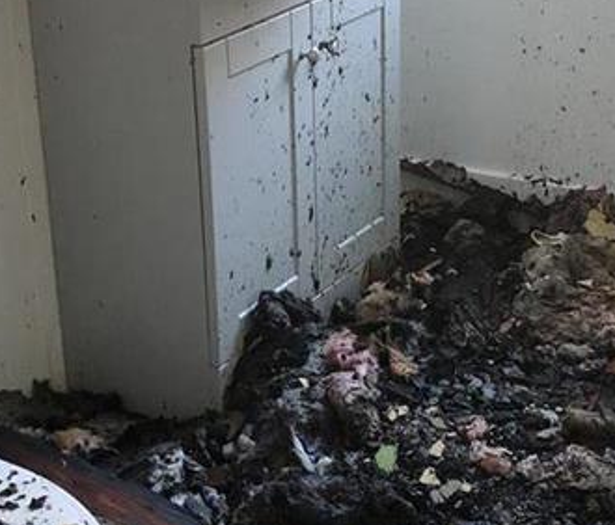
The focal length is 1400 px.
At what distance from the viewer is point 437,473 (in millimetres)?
2427

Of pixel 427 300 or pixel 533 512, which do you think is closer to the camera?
pixel 533 512

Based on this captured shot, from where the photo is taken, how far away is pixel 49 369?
2627mm

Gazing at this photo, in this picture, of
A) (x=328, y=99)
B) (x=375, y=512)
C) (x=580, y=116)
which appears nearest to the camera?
(x=375, y=512)

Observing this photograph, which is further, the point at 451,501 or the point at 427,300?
the point at 427,300

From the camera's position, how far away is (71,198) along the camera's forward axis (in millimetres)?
2526

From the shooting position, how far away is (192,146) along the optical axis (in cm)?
239

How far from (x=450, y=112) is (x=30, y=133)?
128 centimetres

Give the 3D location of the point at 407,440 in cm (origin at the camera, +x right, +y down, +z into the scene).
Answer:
(18, 32, 252)

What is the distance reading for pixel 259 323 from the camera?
102 inches

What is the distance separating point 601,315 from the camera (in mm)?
2880

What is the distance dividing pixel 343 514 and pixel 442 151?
144cm

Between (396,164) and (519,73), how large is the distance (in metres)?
0.46

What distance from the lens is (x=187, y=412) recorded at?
259cm

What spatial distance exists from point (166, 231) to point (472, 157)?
3.92 ft

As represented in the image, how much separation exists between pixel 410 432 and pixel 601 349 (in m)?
0.49

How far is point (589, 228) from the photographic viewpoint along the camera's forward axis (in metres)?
3.19

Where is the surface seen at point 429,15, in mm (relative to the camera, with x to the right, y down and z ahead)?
(295, -596, 3383)

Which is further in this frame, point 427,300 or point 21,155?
point 427,300

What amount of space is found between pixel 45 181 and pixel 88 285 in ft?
0.67

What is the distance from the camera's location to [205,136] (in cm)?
238

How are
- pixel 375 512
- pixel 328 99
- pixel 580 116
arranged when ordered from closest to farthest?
1. pixel 375 512
2. pixel 328 99
3. pixel 580 116

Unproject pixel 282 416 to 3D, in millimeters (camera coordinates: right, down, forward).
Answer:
(-44, 270, 2472)
